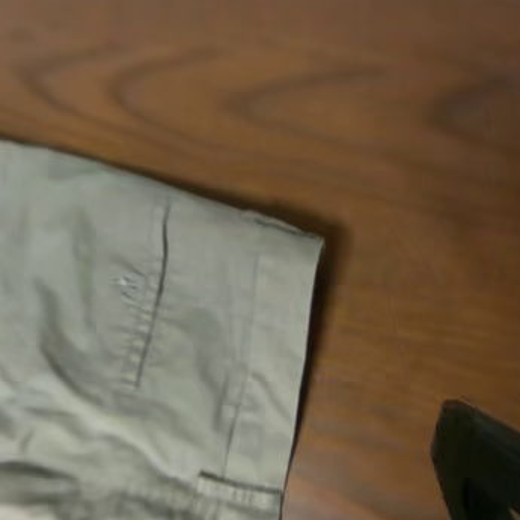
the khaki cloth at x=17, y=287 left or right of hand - left
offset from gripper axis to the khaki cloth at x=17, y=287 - left: 13.5 cm and down: 10.2 cm
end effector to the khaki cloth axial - 26.5 cm
